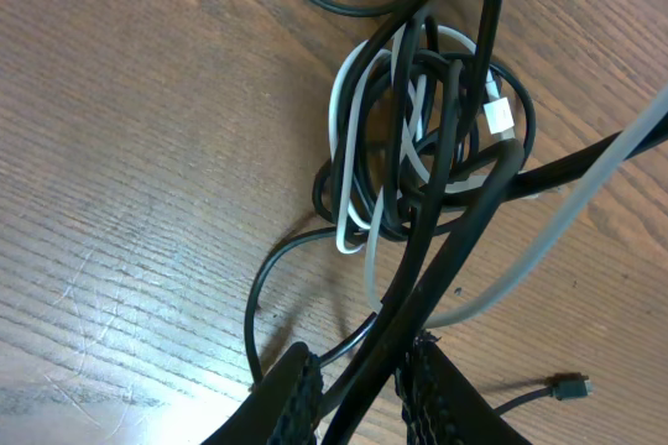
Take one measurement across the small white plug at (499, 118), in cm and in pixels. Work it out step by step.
Physical size ≈ 1.6 cm
Edges: (494, 101), (503, 131)
Size in pixels = √((503 − 494)² + (131 − 101)²) = 31 px
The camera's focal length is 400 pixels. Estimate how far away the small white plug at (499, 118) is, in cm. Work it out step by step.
Depth = focal length × physical size / size in pixels = 400 × 1.6 / 31 = 20.6 cm
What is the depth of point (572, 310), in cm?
25.1
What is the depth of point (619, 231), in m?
0.252
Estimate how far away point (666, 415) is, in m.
0.280
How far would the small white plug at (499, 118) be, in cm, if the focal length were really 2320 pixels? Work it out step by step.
Depth = focal length × physical size / size in pixels = 2320 × 1.6 / 31 = 119.7 cm
